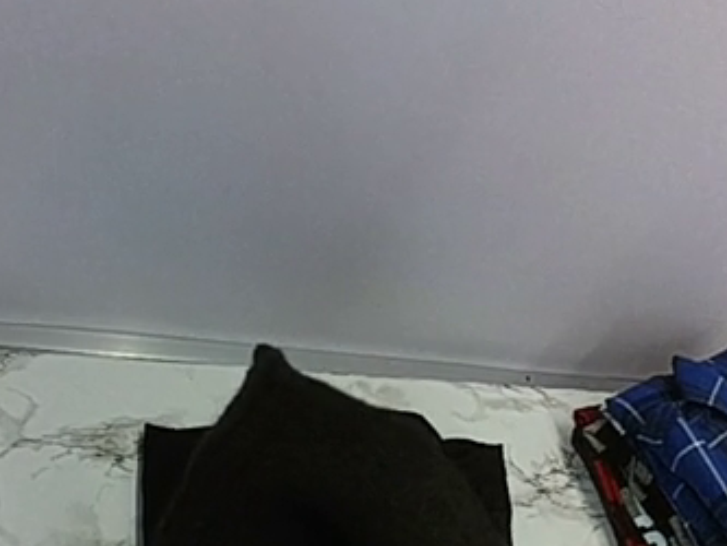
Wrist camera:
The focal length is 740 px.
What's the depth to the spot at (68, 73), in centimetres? about 37.5 centimeters
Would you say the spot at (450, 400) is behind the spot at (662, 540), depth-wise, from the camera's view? yes
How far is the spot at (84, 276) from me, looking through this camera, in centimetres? about 48.8 centimeters
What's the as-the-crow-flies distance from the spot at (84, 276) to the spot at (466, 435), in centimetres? about 32.8 centimeters
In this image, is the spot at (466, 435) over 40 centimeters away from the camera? yes
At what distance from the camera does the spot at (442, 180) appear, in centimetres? about 49.6 centimeters
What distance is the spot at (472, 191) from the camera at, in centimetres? about 50.9 centimeters
